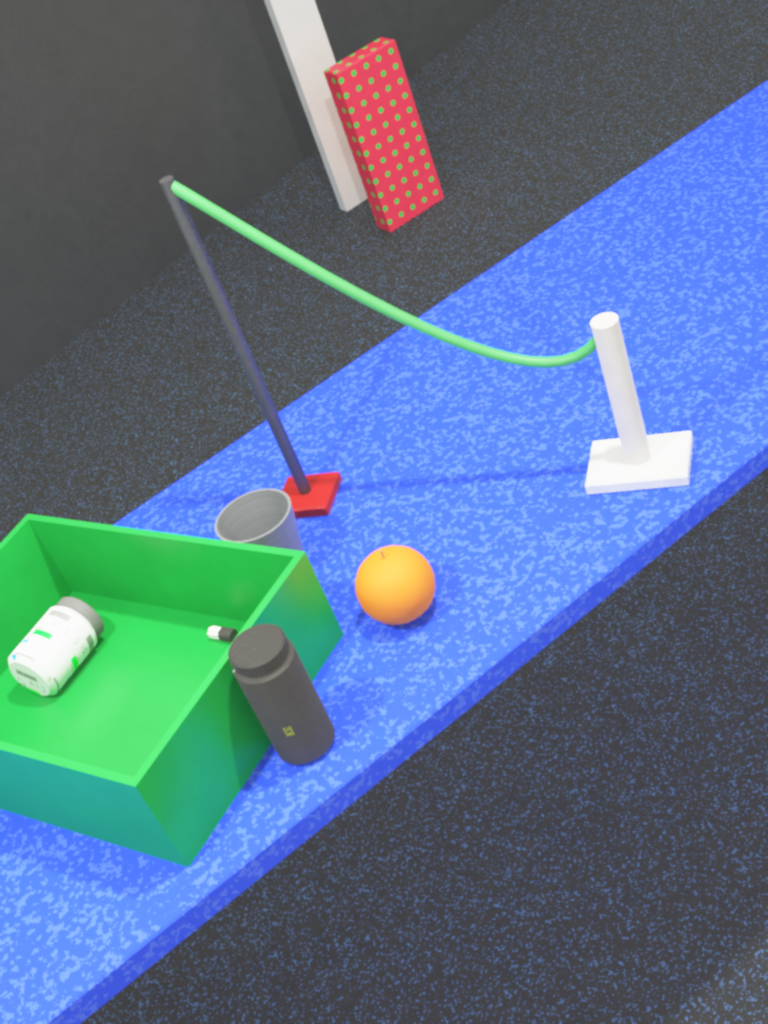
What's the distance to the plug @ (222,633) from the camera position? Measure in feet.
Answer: 4.8 feet.
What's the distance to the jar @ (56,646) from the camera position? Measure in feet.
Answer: 4.8 feet.
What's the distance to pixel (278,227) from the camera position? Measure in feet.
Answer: 14.2 feet.
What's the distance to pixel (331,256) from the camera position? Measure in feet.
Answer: 13.3 feet.
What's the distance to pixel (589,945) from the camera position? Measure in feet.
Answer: 6.7 feet.
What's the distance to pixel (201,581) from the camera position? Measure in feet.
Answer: 4.8 feet.
